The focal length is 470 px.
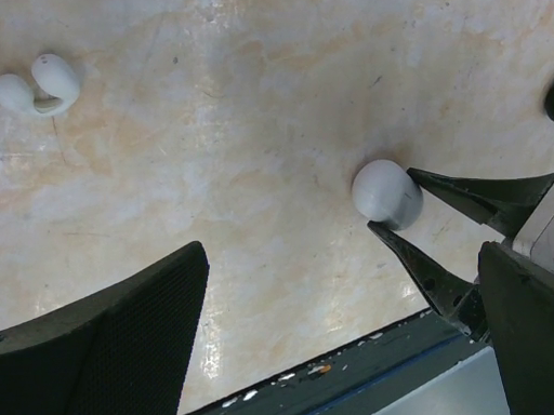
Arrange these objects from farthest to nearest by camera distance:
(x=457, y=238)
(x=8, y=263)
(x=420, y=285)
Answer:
(x=457, y=238) → (x=420, y=285) → (x=8, y=263)

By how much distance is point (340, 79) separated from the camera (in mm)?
261

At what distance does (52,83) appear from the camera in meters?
0.185

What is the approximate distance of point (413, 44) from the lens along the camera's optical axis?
27.5 cm

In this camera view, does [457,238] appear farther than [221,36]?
Yes

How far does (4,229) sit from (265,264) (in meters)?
0.143

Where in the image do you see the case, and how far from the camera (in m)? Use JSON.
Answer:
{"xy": [385, 195], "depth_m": 0.303}

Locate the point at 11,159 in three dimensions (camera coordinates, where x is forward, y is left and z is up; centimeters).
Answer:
(20.3, 10.6, 2.0)

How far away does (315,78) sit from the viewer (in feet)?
0.830

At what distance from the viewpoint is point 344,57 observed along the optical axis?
0.837 ft

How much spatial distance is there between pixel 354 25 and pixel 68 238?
0.179m

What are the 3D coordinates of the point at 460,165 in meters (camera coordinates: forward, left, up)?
(0.359, -0.148, 0.033)

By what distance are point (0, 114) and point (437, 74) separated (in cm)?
24.1

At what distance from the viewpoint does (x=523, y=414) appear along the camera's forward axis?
107mm

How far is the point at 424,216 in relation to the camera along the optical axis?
0.369 meters

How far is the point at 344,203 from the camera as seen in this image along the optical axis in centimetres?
31.4

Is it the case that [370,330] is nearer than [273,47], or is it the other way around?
[273,47]

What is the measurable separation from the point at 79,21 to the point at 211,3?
5.4cm
